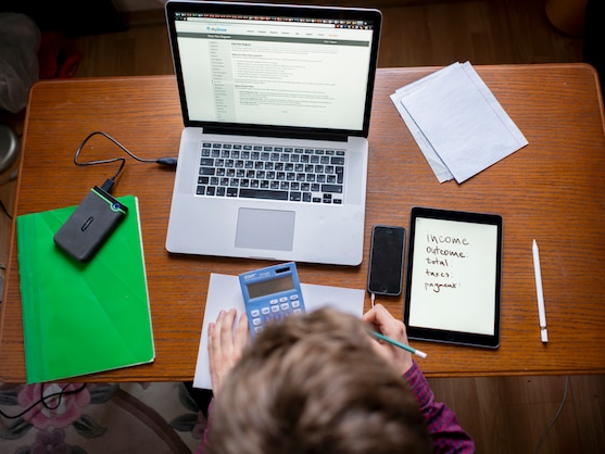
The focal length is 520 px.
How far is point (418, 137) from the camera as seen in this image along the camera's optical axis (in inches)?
37.8

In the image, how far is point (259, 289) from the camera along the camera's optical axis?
33.9 inches

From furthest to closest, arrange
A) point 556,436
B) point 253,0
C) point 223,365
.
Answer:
1. point 253,0
2. point 556,436
3. point 223,365

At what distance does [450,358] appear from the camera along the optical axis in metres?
0.85

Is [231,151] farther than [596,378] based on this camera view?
No

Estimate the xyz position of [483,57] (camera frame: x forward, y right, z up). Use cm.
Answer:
(169, 58, 55)

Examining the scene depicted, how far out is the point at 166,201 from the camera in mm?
944

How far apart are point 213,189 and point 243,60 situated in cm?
23

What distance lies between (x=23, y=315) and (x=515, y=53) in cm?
157

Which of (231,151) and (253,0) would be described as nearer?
(231,151)

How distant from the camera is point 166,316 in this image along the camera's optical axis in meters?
0.88

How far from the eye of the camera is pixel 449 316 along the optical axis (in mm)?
863

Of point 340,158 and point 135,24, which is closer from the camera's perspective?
point 340,158

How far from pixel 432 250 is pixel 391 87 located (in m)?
0.33

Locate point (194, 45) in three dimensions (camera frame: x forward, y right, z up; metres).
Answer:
(0.82, -0.17, 0.29)

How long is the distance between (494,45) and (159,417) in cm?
152

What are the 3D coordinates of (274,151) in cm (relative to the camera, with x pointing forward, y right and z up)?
(93, -5, 13)

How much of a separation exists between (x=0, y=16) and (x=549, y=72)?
5.00ft

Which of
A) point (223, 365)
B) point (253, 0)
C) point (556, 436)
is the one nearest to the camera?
point (223, 365)

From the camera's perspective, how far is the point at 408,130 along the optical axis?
38.0 inches

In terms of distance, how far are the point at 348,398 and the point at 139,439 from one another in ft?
3.57

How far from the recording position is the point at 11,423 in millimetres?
1429

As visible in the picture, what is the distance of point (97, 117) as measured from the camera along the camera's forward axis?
100 centimetres
